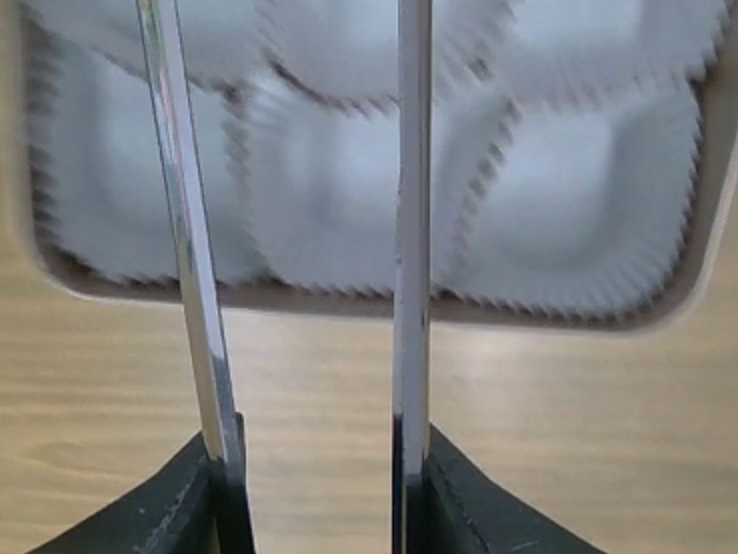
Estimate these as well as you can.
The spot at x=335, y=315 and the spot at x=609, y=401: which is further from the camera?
The spot at x=609, y=401.
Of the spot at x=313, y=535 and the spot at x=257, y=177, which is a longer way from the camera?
The spot at x=313, y=535.
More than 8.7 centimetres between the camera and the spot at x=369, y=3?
Yes.
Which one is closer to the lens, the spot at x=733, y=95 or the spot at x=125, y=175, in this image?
The spot at x=733, y=95.
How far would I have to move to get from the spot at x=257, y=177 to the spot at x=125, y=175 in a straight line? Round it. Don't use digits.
Five centimetres.
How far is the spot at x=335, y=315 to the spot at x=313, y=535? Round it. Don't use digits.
Twelve centimetres.
